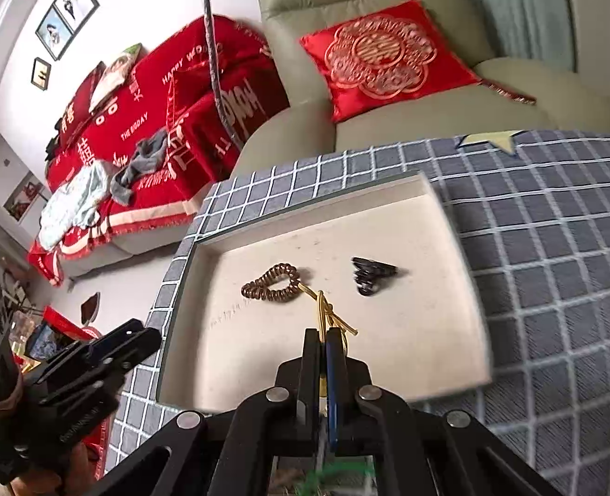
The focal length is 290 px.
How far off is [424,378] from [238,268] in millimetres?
239

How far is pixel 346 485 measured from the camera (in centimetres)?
15.2

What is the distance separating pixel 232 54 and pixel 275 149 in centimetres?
89.8

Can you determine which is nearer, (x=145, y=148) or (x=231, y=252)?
(x=231, y=252)

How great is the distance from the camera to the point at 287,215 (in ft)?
1.046

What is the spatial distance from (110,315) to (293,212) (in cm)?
174.8

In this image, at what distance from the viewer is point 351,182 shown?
0.351 meters

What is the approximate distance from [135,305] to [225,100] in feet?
3.925

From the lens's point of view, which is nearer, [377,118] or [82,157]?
[377,118]

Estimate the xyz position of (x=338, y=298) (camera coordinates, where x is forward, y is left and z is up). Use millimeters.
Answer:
(252, -30, -45)

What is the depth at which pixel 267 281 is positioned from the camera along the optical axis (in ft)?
0.947

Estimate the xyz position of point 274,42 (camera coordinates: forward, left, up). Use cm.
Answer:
(85.8, 12.2, 75.9)

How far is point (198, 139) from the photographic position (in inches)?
30.56

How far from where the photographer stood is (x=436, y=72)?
58.3 cm

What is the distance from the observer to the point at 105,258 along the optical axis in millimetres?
1517

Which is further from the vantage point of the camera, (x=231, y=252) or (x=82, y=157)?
(x=82, y=157)

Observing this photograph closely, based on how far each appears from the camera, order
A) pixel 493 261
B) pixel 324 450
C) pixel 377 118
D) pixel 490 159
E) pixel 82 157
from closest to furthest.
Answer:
1. pixel 324 450
2. pixel 493 261
3. pixel 490 159
4. pixel 377 118
5. pixel 82 157

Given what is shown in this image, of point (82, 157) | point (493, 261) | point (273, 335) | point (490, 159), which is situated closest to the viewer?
point (493, 261)

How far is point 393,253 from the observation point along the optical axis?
0.257 m

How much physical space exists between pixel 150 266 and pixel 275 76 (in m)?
1.255

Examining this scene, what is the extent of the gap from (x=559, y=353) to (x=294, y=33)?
1.076 m

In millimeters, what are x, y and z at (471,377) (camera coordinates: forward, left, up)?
(164, -118, -90)

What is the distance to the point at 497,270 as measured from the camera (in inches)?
7.97
